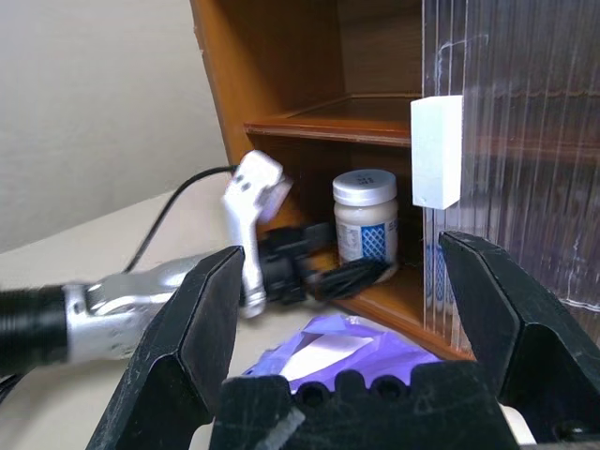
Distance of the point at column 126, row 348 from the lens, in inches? 10.2 inches.
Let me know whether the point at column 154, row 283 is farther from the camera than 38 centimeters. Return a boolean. False
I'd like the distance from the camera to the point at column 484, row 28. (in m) 0.160 meters.
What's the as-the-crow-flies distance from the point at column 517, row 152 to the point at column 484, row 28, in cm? 5.8 centimeters.
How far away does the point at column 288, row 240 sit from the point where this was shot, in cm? 31.3 centimeters.
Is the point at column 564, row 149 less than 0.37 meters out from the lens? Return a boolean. True
